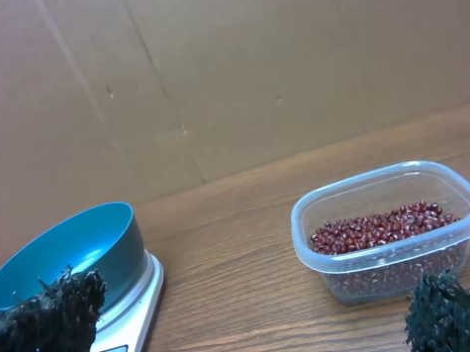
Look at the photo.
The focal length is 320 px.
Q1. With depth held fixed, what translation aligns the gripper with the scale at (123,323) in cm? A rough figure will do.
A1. left 15, down 22

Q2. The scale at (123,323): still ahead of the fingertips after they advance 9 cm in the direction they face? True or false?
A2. true

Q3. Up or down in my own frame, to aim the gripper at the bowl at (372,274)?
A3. down

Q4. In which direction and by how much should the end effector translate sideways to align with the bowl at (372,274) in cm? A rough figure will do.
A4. right 9

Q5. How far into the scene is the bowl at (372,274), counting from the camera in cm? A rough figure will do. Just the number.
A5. 26

